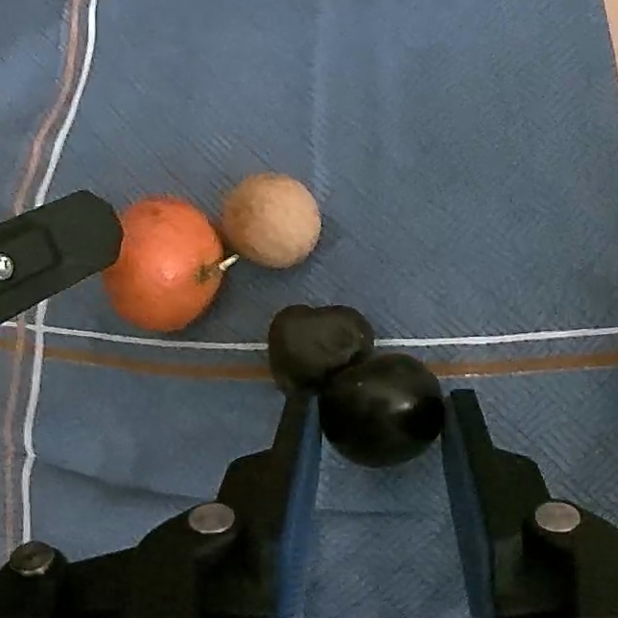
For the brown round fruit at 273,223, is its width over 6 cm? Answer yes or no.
No

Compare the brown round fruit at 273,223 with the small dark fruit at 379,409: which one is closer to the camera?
small dark fruit

